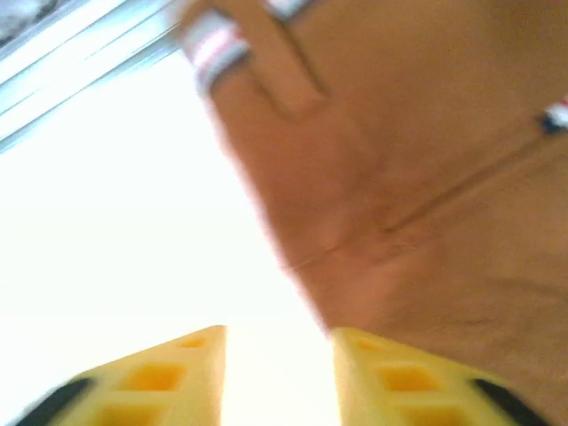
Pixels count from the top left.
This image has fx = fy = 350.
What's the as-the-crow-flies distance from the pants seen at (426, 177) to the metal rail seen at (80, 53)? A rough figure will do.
16 centimeters
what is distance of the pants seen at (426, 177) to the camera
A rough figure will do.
14 centimeters
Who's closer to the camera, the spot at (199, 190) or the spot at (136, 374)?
the spot at (136, 374)
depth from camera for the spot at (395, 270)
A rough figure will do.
14 centimeters
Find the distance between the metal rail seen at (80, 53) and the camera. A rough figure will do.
15 centimeters
